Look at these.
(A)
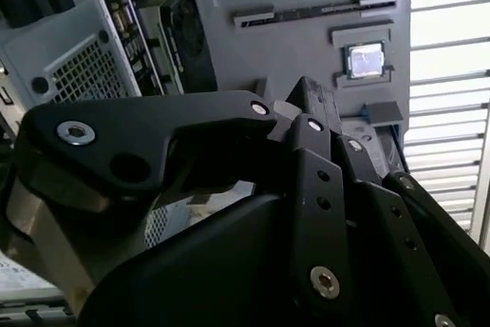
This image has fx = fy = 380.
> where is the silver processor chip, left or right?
right
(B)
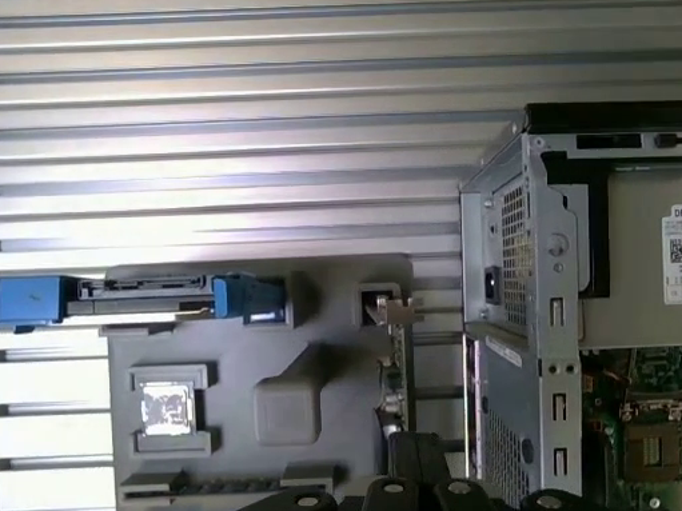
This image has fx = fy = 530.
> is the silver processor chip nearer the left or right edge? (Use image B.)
left
